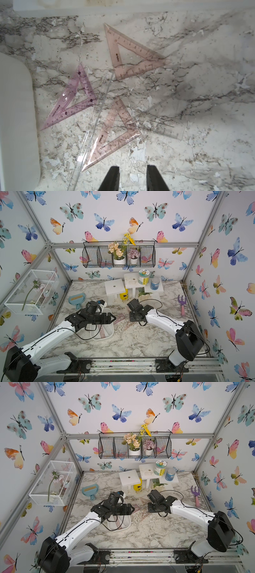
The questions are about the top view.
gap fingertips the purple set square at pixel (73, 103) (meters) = 0.154
